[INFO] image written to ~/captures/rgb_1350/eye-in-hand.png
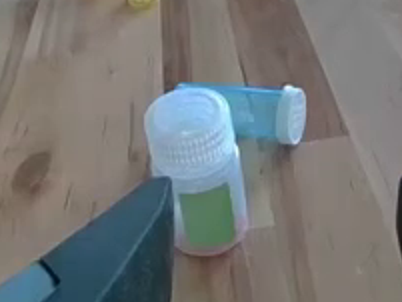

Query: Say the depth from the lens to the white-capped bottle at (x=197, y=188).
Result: 23.9 centimeters
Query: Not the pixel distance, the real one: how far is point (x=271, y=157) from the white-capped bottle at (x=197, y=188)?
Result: 7.3 centimeters
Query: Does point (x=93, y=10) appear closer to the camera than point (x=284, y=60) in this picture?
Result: No
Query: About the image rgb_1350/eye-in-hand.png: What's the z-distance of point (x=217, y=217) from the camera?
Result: 25.0 centimeters
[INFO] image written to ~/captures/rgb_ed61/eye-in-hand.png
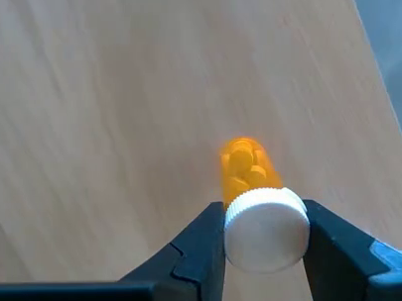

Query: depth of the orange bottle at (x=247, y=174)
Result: 11.5 centimeters
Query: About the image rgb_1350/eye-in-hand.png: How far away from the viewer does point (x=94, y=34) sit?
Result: 41.4 centimeters
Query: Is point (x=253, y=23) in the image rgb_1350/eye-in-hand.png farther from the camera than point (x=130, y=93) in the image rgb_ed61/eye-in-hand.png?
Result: Yes
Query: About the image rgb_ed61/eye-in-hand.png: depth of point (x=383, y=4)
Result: 112.5 centimeters
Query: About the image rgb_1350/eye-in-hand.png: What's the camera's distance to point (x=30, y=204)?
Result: 30.2 centimeters
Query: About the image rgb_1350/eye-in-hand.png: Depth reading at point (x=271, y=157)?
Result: 30.3 centimeters
